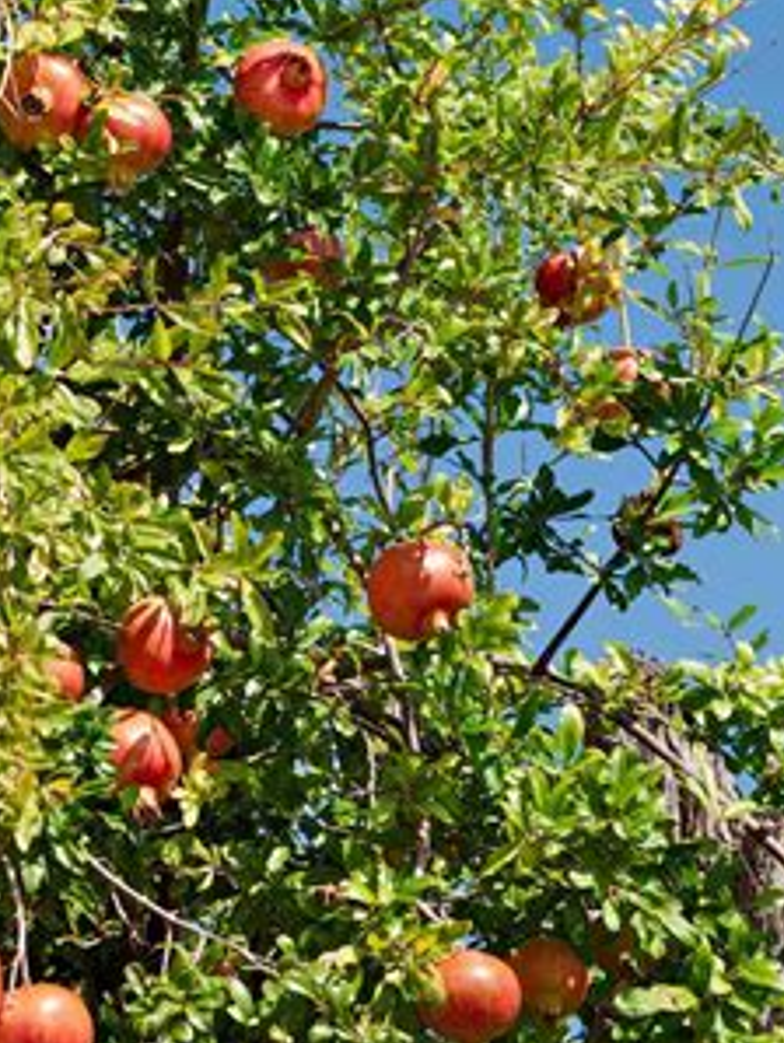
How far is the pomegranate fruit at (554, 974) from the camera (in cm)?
504.3
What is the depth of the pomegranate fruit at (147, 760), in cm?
479.3
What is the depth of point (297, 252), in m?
5.422
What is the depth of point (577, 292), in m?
5.547
